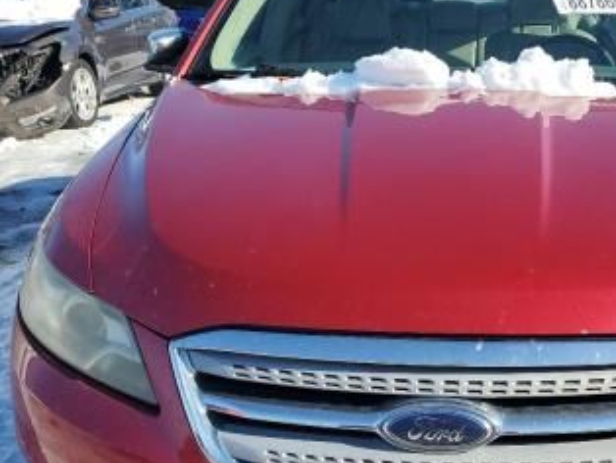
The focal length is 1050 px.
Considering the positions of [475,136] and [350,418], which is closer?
[350,418]

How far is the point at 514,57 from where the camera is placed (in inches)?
134

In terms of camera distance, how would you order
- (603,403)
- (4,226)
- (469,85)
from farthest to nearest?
(4,226) → (469,85) → (603,403)

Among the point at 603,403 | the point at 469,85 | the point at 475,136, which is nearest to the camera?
the point at 603,403

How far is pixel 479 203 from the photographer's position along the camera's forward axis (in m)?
2.23

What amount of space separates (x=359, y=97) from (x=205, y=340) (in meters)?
1.21

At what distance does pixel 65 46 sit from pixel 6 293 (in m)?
5.44

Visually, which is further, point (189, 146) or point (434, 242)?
point (189, 146)

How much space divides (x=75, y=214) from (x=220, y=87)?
0.87m

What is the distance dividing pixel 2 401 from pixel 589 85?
234 centimetres

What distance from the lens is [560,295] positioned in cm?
192

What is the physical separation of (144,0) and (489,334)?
1144 cm

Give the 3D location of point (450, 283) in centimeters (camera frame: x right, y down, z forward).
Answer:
(27, 10, 197)

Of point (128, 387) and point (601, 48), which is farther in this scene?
point (601, 48)

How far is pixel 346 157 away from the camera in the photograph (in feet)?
8.17

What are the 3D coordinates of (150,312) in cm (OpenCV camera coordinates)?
(-30, 16, 207)

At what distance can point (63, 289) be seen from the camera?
89.8 inches

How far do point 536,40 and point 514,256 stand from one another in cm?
163

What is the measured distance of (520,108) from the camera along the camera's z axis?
2835 millimetres

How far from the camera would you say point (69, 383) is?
2.16m

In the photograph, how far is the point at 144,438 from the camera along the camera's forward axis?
6.62ft

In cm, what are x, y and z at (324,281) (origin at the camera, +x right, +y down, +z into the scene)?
(3, 10, 201)

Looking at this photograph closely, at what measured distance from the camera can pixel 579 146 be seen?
2.50m
